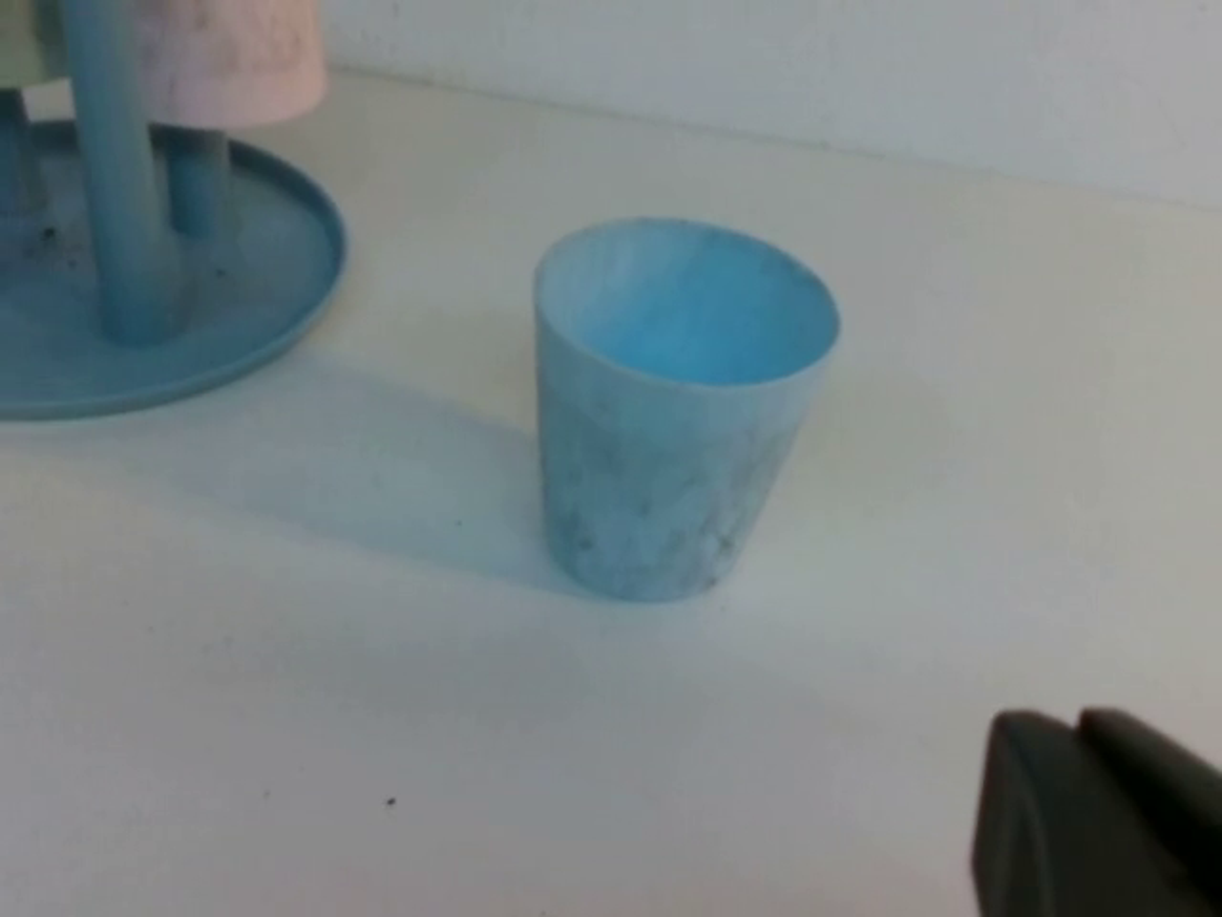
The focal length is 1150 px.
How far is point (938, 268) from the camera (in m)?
0.499
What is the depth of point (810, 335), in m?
0.311
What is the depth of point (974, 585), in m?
0.357
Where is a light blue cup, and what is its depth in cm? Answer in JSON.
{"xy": [678, 405], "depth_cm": 27.4}
